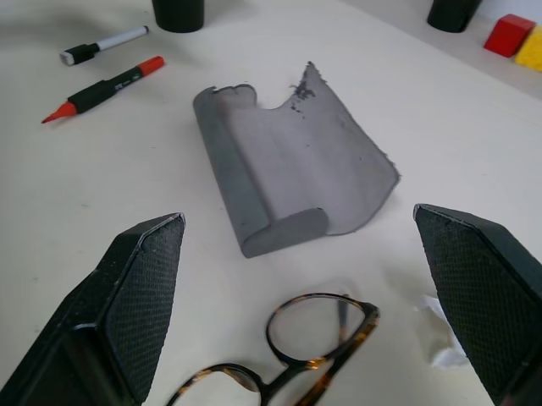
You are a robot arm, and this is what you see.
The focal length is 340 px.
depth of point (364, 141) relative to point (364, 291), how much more 1.9 inches
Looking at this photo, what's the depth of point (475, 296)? 2.9 inches
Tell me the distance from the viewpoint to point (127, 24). 16.1 inches
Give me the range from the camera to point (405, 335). 7.3 inches
